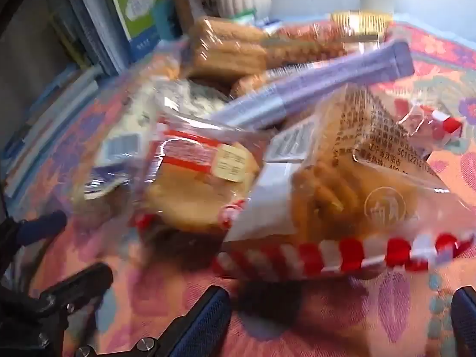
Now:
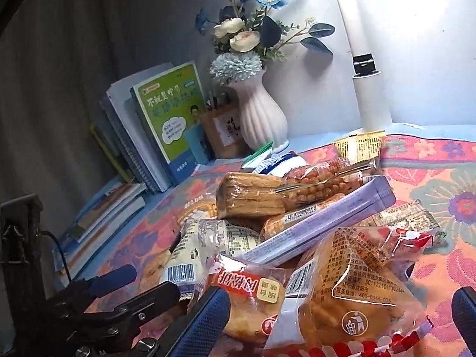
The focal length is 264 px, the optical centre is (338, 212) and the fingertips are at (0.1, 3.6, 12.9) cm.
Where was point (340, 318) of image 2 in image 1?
[353, 200]
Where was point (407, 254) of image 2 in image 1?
[425, 140]
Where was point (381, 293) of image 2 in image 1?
[416, 172]
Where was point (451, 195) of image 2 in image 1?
[461, 96]
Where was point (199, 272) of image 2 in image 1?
[146, 142]
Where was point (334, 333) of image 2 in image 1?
[341, 222]
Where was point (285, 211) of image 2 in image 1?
[269, 69]
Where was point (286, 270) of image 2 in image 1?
[263, 134]
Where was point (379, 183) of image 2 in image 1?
[399, 48]
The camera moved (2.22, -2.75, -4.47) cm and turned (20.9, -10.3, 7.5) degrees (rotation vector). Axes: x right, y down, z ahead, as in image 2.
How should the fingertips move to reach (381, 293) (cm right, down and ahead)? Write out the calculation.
In image 1: (416, 172)
Lens distortion: small
With the camera's turn undone = (416, 172) rotated by (-20.9, 10.3, -7.5) degrees = (472, 256)
Shift in x = 472 - 381 = 91 px
Pixels from centre = 472 - 338 = 134 px
Depth = (focal length * move right - pixels from centre * move ahead) / shift = (264 * 2.22 - 134 * (-4.47)) / 91 = (586.08 - (-598.98)) / 91 = 1185.06 / 91 = 13.0 cm
Right of the camera: about 2.2 cm
Down from the camera: about 4.2 cm
From the fingertips = (right, down, depth) - fingertips = (2.2, 4.2, 13.0) - (0.1, 3.6, 12.9) = (2.1, 0.6, 0.1) cm
If I closed now, would that point be between the fingertips? maybe
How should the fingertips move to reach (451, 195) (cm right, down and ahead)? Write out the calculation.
In image 1: (461, 96)
Lens distortion: too large to triangulate
Estimated depth: about 24.9 cm
Right of the camera: about 11.4 cm
Down from the camera: about -1.7 cm
From the fingertips = (right, down, depth) - fingertips = (11.4, -1.7, 24.9) - (0.1, 3.6, 12.9) = (11.3, -5.3, 12.0) cm
If I closed now, would that point be between the fingertips? no
